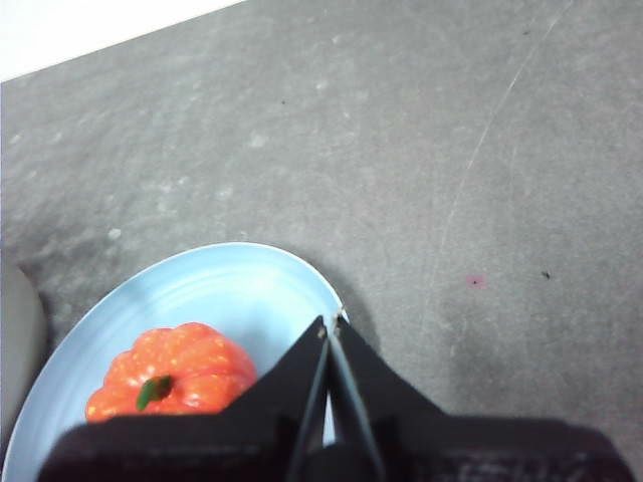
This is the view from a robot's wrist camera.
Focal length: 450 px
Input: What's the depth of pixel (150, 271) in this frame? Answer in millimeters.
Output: about 305 mm
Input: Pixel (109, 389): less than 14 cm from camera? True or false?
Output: false
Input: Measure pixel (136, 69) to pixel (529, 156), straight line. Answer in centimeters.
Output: about 50.9 cm
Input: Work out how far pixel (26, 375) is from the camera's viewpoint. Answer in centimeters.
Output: about 27.2 cm
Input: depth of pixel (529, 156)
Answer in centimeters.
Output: about 30.3 cm
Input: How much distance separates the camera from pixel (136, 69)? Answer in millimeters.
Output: about 592 mm
